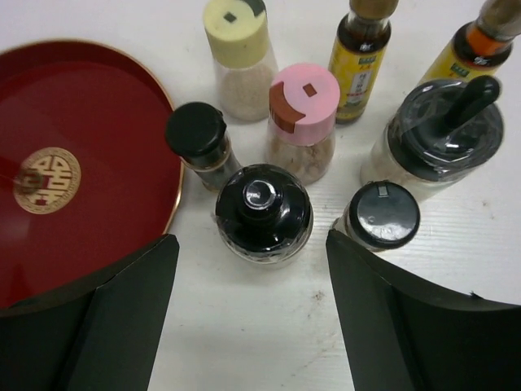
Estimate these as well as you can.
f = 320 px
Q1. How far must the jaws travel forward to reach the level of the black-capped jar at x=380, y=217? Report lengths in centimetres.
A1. 3.0

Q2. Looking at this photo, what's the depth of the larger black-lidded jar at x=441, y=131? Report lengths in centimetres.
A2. 19.0

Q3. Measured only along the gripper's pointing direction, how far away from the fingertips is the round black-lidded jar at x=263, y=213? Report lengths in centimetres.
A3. 1.4

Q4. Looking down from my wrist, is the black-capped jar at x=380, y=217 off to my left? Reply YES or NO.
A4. NO

